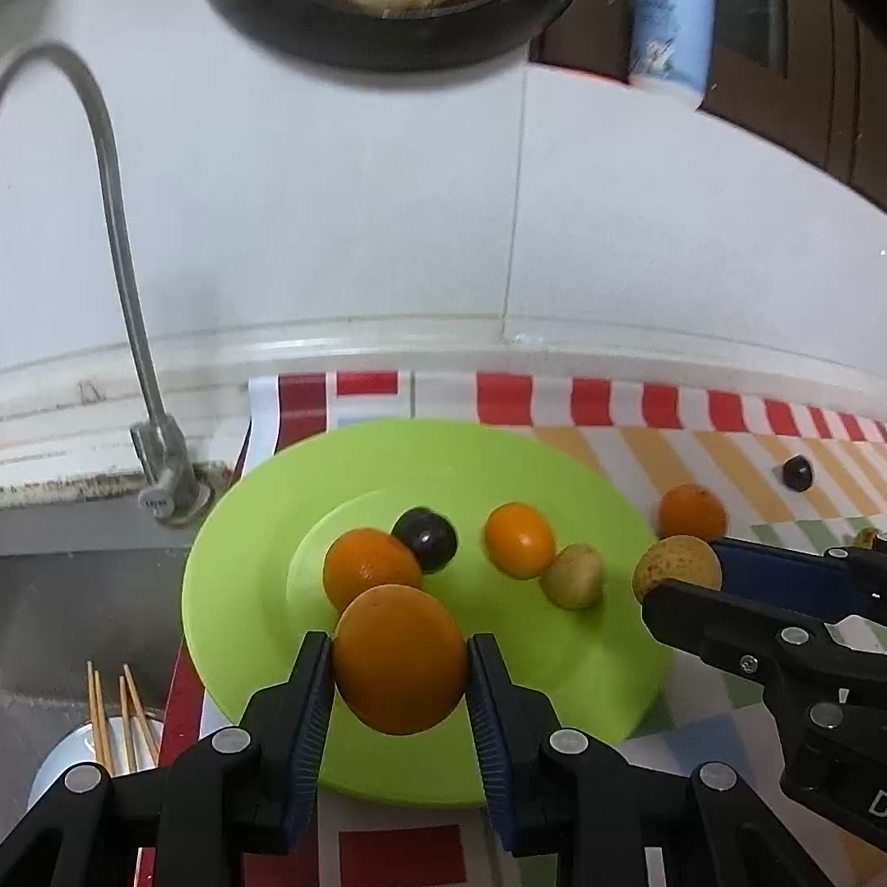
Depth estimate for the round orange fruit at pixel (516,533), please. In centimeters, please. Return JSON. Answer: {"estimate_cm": 21.7}
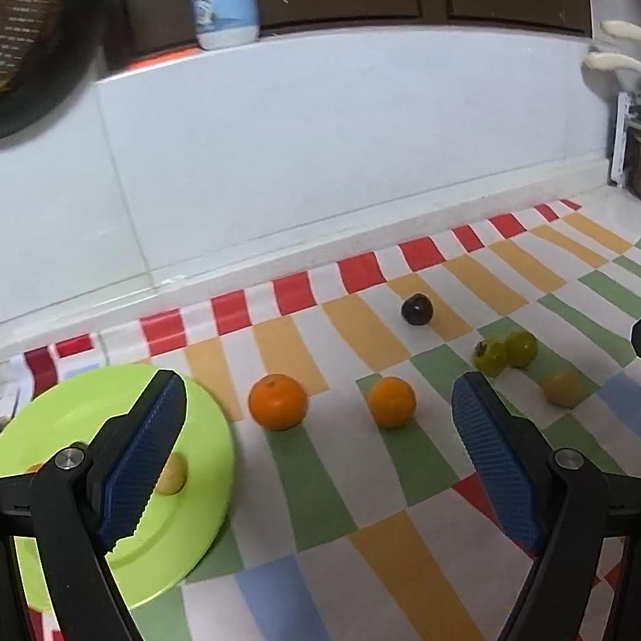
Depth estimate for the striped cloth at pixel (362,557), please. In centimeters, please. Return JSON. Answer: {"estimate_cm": 18.5}
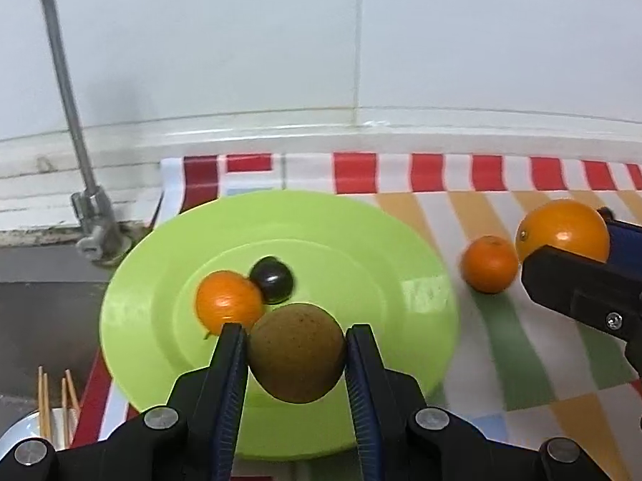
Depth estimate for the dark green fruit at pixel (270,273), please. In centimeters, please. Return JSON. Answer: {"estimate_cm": 26.8}
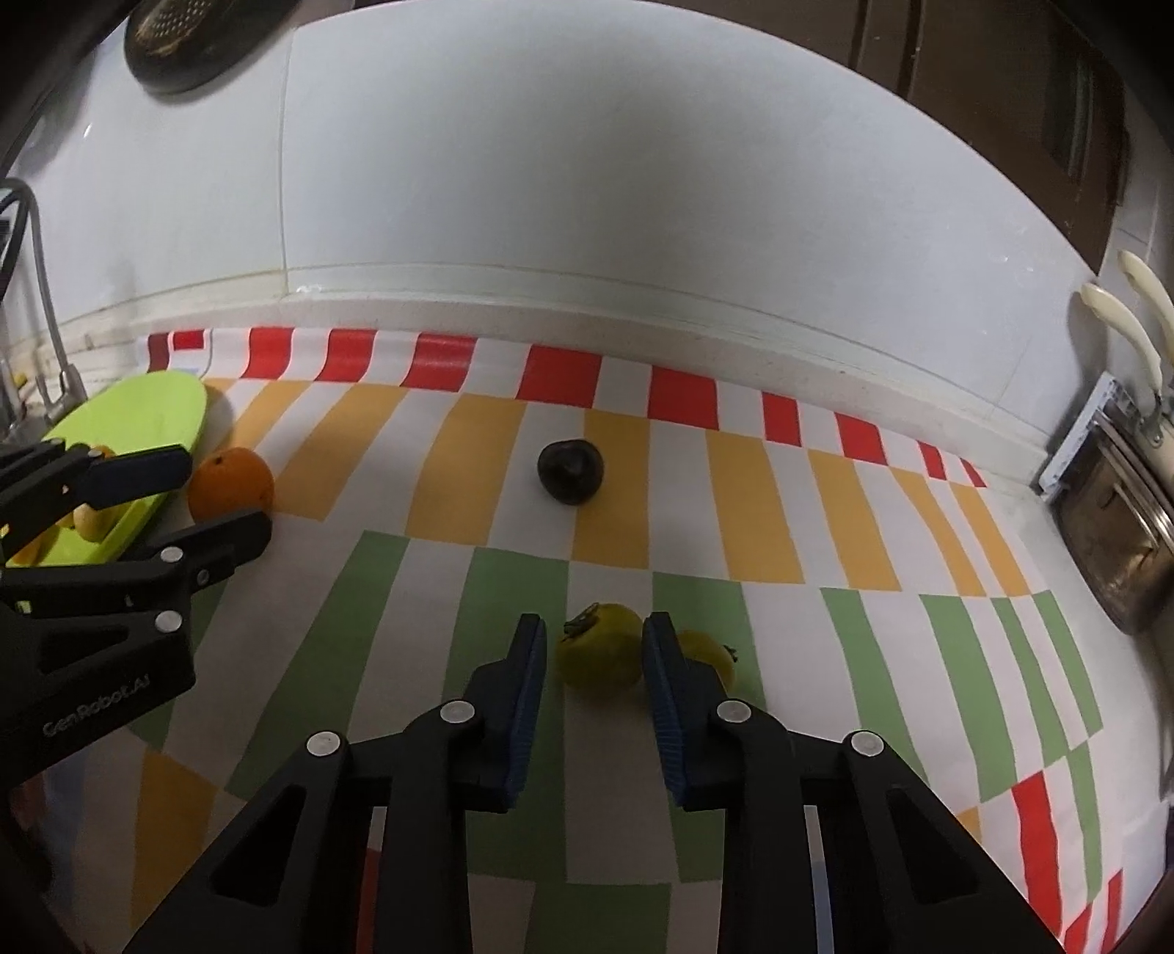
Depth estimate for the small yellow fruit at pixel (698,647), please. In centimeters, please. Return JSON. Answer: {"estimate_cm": 12.7}
